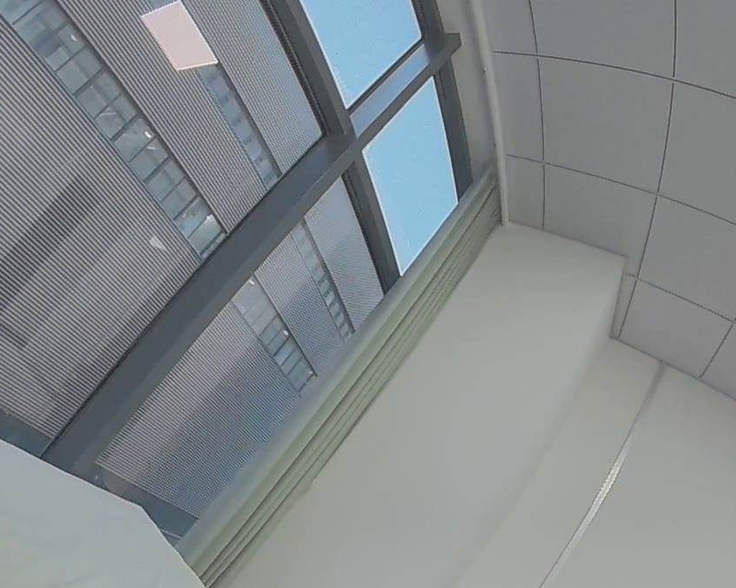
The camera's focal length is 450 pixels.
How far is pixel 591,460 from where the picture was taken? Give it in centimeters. 255.8
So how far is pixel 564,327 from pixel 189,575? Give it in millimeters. 2162
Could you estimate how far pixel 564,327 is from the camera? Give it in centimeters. 246.8
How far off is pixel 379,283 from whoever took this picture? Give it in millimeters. 2372
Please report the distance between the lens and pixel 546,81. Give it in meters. 2.116
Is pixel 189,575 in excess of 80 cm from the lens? Yes.
